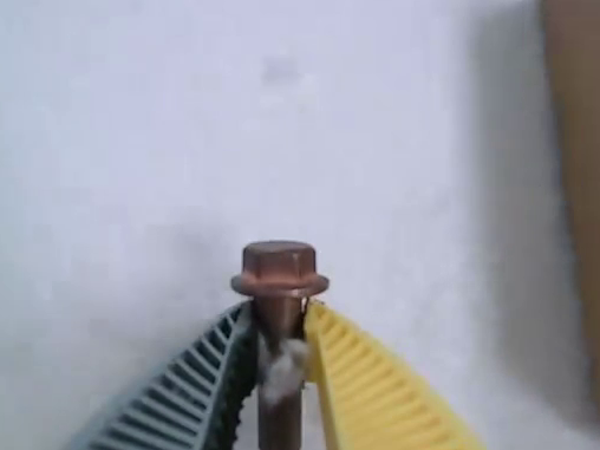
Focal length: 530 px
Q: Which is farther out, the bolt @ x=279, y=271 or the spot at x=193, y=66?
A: The spot at x=193, y=66
